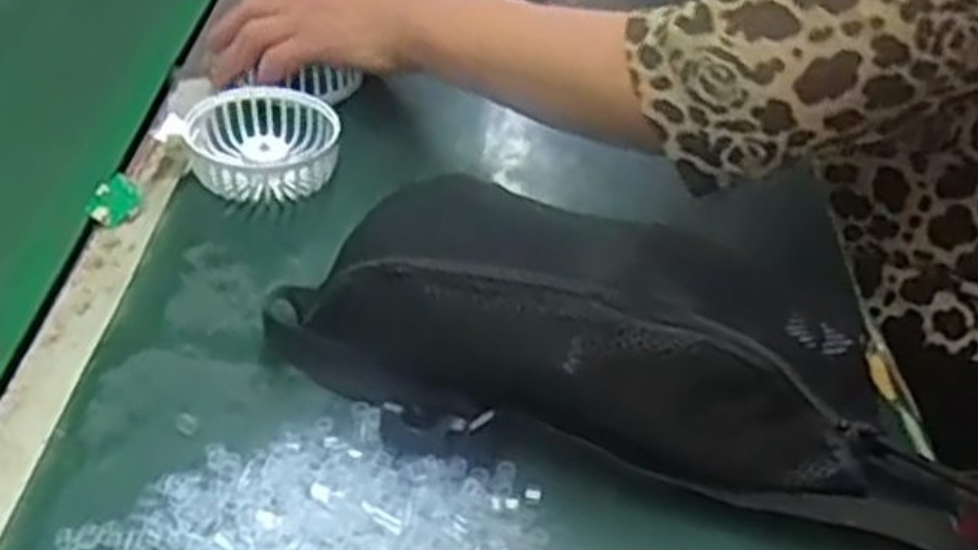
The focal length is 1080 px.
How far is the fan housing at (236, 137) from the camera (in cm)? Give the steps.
Endpoints: (155, 137), (340, 137)
Actual size ≈ 11.2 cm
Apparent size = 340 - 155 = 185 px
Distance = focal length * actual size / apparent size = 1080 * 11.2 / 185 = 65.4 cm
